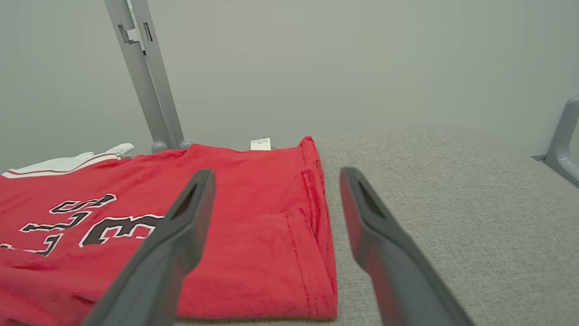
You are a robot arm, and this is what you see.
Q: Compare point <401, 280> with point <265, 98>: which one is closer to the camera? Answer in JSON.
A: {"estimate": "point <401, 280>"}
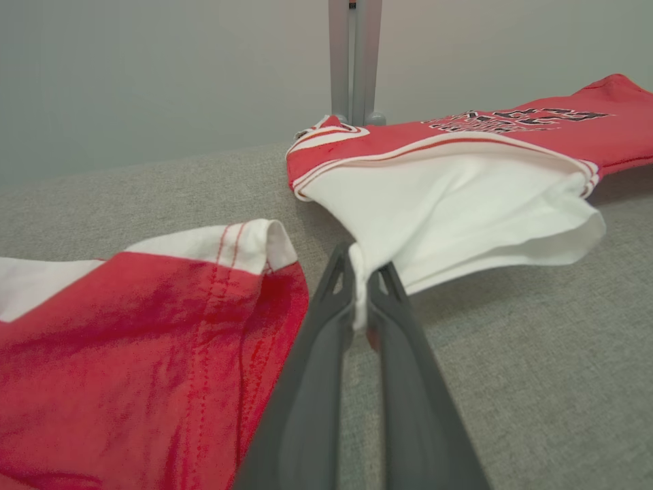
Q: Compare point <598, 447> with point <332, 339>: which one is closer to the camera? Answer in JSON.
A: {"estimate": "point <332, 339>"}
